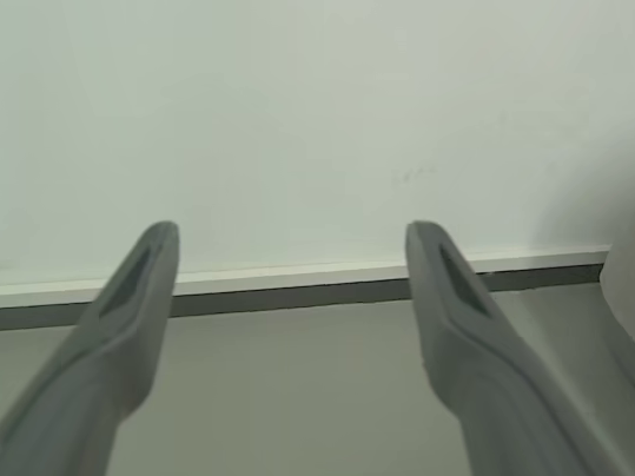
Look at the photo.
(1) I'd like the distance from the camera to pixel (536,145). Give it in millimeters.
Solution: 699 mm
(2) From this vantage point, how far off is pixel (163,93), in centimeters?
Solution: 56.7 cm
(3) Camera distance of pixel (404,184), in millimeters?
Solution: 696 mm
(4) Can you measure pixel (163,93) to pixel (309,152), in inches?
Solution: 6.8 in
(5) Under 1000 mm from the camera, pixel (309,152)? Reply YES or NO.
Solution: YES
